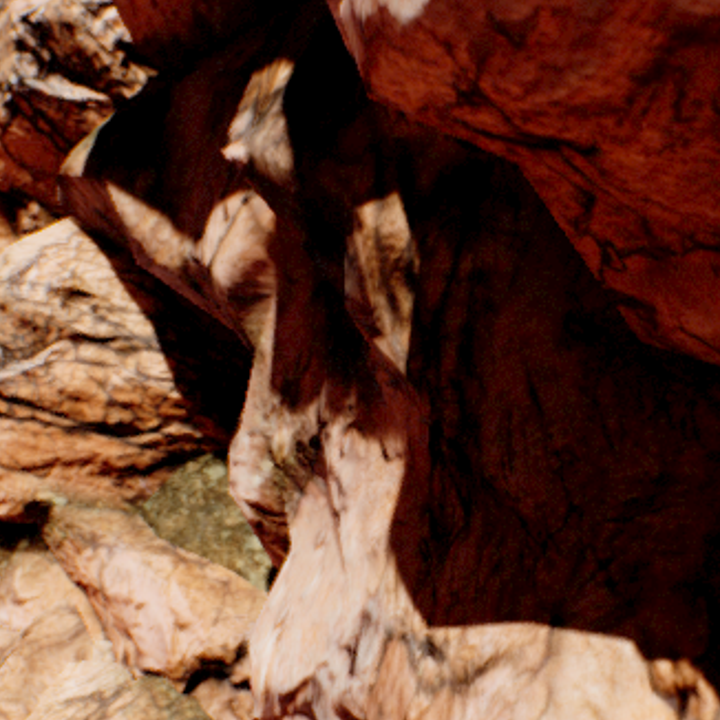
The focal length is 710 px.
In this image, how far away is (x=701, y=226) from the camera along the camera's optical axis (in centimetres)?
712

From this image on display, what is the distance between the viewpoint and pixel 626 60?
5788mm

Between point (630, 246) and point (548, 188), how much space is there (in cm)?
134

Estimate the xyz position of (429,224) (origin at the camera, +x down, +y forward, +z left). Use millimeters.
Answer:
(-2317, 12565, -1309)

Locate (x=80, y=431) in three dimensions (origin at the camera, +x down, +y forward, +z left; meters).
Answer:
(2.96, 29.63, 10.36)

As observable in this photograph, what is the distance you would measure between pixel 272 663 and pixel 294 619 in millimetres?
1149

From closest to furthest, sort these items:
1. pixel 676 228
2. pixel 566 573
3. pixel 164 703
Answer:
pixel 676 228 < pixel 566 573 < pixel 164 703

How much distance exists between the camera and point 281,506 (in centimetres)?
2075

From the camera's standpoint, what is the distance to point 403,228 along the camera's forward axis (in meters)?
12.9

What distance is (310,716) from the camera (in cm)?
1465

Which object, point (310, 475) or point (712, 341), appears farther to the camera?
point (310, 475)

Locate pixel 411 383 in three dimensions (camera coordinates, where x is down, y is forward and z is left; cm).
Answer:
(47, 1300, -103)

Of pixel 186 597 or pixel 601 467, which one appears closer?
pixel 601 467

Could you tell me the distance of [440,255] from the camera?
12416mm

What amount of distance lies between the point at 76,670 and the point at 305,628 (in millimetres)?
16184

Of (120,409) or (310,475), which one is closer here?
(310,475)

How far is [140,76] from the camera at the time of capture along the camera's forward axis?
3077 cm

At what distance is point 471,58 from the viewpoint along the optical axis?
6518 millimetres

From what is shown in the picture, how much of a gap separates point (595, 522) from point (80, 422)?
79.7 ft

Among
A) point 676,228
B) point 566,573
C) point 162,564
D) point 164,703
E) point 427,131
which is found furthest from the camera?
point 162,564

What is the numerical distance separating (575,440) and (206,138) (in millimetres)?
16734

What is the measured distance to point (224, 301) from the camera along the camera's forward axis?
828 inches

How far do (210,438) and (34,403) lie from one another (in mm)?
6318
